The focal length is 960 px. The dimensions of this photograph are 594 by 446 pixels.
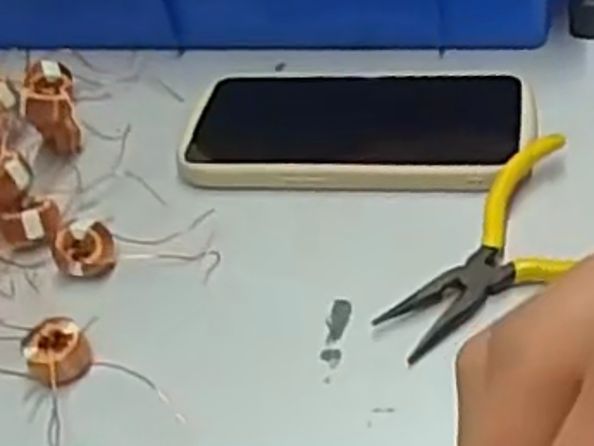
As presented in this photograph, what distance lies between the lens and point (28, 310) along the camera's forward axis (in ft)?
1.335

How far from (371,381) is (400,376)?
0.036ft

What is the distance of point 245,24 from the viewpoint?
0.524m

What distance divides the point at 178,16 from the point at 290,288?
19.8 cm

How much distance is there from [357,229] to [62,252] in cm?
12.5

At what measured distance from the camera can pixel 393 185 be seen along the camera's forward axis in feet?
1.418

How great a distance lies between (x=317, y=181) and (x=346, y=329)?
84mm

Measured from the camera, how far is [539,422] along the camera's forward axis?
14.4 cm

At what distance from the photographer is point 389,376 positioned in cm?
35.8

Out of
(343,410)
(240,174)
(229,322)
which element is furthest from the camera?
(240,174)

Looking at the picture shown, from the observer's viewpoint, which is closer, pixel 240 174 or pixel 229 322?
pixel 229 322

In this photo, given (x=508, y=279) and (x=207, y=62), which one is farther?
(x=207, y=62)

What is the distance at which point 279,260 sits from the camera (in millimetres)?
413

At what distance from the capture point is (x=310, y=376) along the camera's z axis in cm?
36.5

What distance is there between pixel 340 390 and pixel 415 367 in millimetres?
29

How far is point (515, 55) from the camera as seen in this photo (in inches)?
19.65

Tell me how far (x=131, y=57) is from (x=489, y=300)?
0.267 meters

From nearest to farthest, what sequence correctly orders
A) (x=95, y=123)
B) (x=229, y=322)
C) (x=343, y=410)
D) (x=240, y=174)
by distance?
1. (x=343, y=410)
2. (x=229, y=322)
3. (x=240, y=174)
4. (x=95, y=123)

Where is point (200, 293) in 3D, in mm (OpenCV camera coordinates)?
(-40, 29, 408)

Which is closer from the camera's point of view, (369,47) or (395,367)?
(395,367)

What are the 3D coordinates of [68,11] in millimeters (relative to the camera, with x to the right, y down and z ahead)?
(-125, -116, 529)

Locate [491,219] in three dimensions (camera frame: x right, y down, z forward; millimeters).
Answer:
(80, -1, 392)

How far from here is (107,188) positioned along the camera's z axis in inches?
17.30
